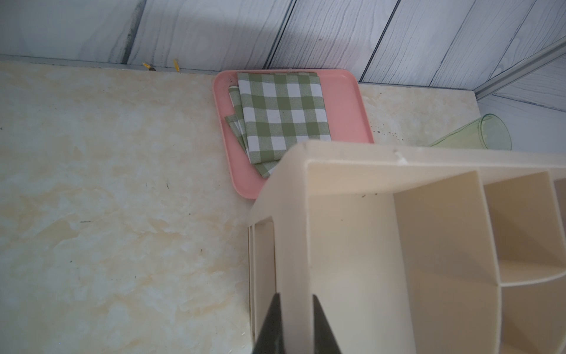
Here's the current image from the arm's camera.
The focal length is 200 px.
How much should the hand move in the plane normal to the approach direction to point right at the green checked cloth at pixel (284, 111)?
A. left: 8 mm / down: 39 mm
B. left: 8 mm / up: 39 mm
B. left: 8 mm / up: 39 mm
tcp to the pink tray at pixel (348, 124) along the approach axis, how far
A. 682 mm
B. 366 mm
B. 366 mm
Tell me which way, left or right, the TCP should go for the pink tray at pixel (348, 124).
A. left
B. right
B. right
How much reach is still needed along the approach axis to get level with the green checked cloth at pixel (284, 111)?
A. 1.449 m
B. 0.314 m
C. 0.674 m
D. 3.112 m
B. 0.314 m
